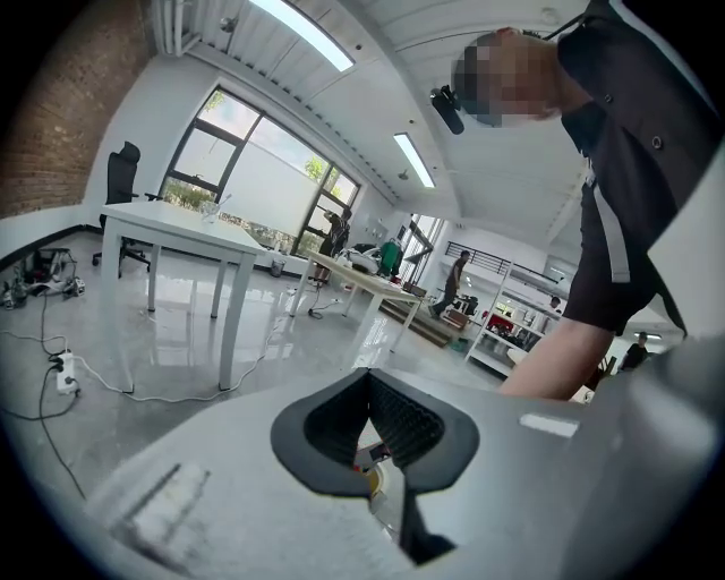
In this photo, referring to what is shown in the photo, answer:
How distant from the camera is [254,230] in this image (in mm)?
2731

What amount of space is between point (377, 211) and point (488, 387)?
14.337 ft

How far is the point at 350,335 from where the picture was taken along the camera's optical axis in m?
1.966

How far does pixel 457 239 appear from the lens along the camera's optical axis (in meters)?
5.378

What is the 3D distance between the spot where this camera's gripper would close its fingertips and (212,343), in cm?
133.7

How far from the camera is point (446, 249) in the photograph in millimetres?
5433

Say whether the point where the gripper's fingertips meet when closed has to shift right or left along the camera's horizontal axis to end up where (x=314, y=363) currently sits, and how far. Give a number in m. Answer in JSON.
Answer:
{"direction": "left", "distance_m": 0.411}

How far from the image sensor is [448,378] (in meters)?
1.805

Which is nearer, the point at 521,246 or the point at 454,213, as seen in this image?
the point at 454,213

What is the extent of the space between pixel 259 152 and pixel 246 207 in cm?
98.6

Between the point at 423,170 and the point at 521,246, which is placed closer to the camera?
the point at 423,170

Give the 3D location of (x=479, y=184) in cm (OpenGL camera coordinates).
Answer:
(190.9, 168.6, -232.5)

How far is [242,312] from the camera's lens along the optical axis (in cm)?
142.1

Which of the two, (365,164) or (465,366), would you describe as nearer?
(465,366)

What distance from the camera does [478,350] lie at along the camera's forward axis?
286.0 cm

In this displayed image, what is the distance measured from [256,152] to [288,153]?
0.584 metres

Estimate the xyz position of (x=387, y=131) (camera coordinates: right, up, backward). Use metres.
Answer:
(0.339, 2.360, -2.123)

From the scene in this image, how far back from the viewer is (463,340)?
3.123 meters

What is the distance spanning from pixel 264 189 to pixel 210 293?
2131mm

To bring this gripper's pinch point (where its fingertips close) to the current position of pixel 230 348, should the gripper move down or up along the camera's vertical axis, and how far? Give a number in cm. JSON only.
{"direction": "down", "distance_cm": 23.7}

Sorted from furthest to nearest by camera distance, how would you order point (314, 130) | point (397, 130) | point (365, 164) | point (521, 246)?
point (521, 246)
point (365, 164)
point (314, 130)
point (397, 130)

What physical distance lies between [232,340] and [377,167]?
399.0cm

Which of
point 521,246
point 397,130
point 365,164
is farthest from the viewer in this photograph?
point 521,246

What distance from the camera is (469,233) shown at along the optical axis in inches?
203.99

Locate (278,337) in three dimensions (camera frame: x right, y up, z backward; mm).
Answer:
(-756, -456, -1345)

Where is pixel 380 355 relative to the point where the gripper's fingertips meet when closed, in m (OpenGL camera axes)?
(0.148, -0.738, -1.710)

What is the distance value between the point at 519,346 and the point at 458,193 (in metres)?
3.038
